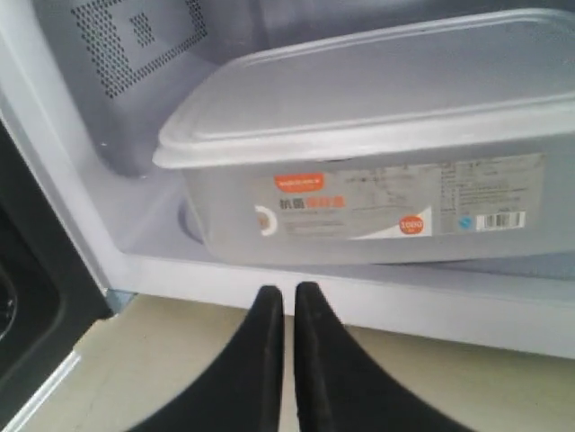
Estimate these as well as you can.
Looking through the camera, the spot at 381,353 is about 0.23 metres away.
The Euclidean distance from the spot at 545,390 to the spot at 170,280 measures 0.19 metres.
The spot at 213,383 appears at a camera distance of 0.07 metres.
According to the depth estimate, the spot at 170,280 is 0.25 metres from the camera.
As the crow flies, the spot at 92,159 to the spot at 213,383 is 0.20 metres.
